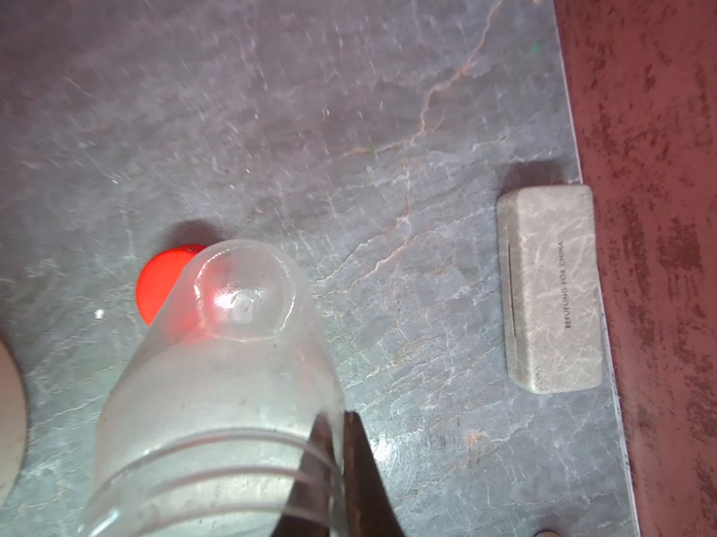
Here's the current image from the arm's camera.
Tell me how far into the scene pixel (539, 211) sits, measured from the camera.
26.1 cm
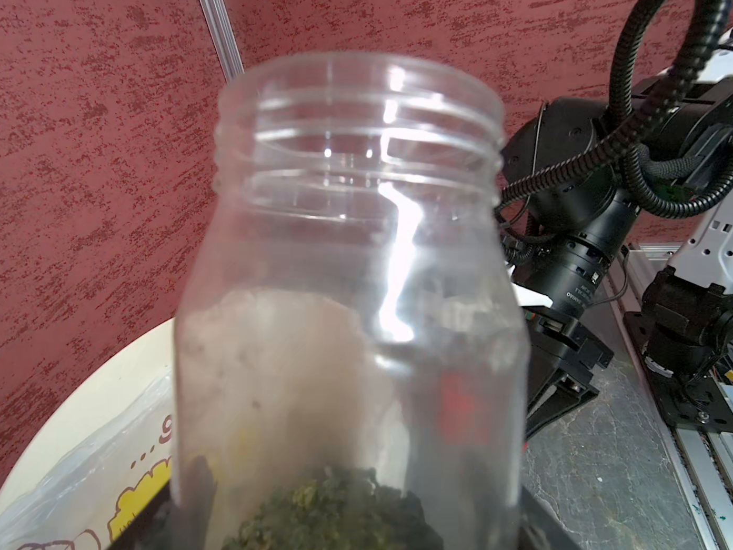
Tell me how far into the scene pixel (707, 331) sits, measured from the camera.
45.7 cm
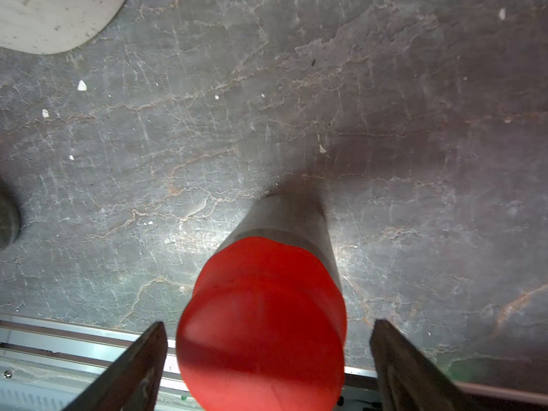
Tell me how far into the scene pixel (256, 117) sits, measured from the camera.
20.0 cm
